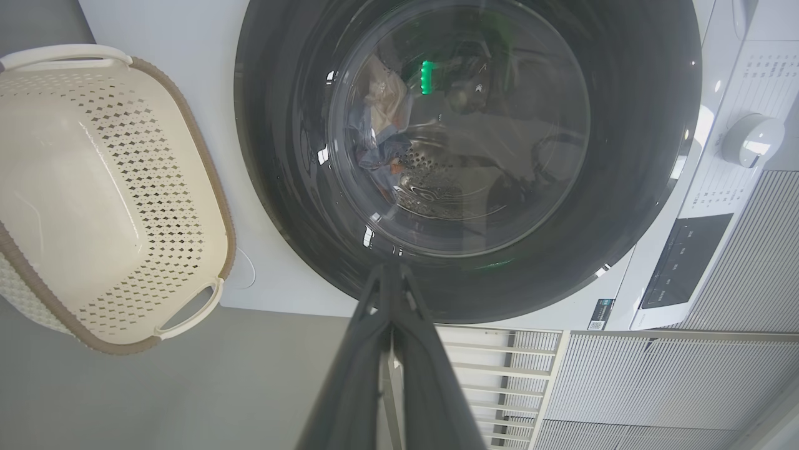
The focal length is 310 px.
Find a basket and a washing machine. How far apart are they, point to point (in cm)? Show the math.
Basket: pixel (117, 241), depth ≈ 40.5 cm
Washing machine: pixel (495, 142), depth ≈ 36.0 cm
Offset in the image plane ≈ 51.5 cm
Depth offset = 40.5 − 36.0 = 4.5 cm
Distance = √(offset in the image plane² + depth offset²) = √(51.5² + 4.5²) = 51.7 cm
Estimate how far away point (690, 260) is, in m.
0.364
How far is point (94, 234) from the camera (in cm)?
37.8
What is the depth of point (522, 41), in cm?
30.4
